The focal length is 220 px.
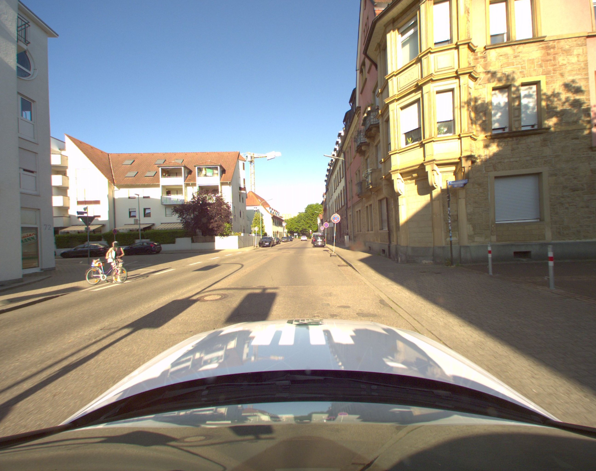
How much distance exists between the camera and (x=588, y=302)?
4328mm

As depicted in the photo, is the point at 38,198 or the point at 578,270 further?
the point at 38,198

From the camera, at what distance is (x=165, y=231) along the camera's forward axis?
28.7 metres

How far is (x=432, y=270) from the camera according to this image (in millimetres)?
8160

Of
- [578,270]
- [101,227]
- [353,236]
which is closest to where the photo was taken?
[578,270]

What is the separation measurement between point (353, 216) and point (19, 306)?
20619 mm

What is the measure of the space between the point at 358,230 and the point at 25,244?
19637mm

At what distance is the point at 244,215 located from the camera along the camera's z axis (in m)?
42.2

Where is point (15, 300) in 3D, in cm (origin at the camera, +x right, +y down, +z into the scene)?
(-965, 221, 750)

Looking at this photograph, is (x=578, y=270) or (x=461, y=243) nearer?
(x=578, y=270)

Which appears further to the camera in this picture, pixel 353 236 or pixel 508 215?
pixel 353 236

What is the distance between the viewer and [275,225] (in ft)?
206

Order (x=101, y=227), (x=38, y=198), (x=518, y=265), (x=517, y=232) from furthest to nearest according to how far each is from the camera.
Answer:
(x=101, y=227) → (x=38, y=198) → (x=517, y=232) → (x=518, y=265)

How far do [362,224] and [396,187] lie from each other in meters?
8.48

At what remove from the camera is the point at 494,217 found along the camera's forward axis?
342 inches

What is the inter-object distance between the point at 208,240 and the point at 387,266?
24971 millimetres

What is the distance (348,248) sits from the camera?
2010 cm

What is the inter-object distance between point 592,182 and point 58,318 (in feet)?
57.1

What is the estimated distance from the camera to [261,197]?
6752cm

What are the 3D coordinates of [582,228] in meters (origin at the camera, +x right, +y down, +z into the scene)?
(10.34, -0.22, 8.22)

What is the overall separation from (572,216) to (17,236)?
2094cm

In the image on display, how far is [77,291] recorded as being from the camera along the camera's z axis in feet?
29.0

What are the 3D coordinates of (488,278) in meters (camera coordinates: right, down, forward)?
(5.46, 1.28, 6.54)
